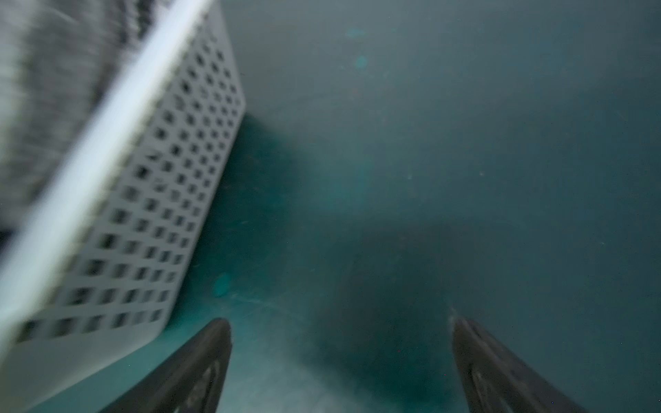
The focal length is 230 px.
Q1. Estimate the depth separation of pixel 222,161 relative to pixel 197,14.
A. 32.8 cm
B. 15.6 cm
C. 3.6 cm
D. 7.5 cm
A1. D.

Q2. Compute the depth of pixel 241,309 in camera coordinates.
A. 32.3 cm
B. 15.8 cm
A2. B.

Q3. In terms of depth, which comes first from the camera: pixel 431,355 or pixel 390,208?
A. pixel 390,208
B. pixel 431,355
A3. B.

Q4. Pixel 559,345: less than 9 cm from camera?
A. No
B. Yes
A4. A.

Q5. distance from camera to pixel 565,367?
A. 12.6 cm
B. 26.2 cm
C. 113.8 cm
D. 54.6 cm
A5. A.

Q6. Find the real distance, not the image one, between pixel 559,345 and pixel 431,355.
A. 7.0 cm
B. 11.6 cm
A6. A.

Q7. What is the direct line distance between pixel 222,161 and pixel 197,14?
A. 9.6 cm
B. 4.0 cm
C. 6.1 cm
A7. A.

